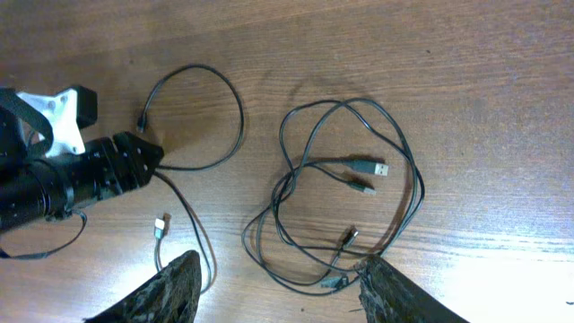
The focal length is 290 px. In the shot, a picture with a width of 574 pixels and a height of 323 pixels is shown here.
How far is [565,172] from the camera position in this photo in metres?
0.277

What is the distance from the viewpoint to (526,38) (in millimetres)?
272

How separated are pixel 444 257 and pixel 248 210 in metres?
0.236

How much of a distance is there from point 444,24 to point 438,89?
0.063 meters

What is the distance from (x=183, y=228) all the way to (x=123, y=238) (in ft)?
0.380

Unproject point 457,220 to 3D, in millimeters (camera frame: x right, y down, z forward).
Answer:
(187, 64, 311)

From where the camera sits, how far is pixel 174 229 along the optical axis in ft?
1.383

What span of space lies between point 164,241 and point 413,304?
43.2 centimetres

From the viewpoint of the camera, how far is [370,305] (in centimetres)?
8.7

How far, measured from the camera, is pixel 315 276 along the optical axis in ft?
1.209

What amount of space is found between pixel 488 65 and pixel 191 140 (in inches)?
13.77

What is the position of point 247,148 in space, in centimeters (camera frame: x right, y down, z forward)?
(-4.7, -1.6, 37.0)

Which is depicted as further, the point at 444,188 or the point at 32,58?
the point at 32,58

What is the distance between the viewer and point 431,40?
294mm

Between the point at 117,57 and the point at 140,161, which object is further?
the point at 117,57

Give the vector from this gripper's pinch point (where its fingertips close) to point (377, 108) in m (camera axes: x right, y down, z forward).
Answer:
(0.100, -0.092, 0.219)

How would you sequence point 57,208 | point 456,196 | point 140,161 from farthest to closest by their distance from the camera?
point 140,161
point 456,196
point 57,208

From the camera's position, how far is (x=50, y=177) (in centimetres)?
27.1

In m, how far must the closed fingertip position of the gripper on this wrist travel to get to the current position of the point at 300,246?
0.283

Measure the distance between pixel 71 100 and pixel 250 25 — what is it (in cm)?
21.5

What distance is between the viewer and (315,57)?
0.330m

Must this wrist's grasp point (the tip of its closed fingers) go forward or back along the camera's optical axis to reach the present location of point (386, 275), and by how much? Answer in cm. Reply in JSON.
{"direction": "back", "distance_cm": 1.9}

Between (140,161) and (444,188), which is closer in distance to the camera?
(444,188)

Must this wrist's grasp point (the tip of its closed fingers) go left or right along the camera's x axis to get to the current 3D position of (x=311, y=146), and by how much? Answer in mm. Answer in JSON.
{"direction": "right", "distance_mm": 33}

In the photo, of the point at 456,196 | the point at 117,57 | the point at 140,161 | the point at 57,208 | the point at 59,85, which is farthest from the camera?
the point at 59,85

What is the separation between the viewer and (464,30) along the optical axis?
0.285 meters

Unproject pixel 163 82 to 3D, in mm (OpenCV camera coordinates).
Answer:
(-163, -105, 392)
